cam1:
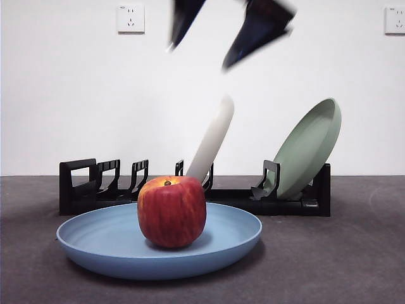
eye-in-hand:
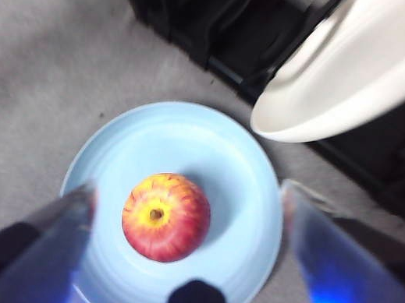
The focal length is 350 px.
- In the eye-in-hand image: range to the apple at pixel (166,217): 264 mm
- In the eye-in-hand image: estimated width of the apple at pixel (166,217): 66 mm
